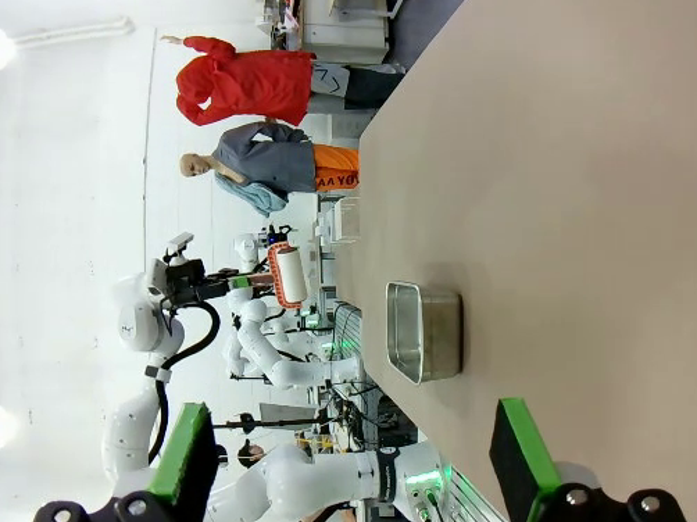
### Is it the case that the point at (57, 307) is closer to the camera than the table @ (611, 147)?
no

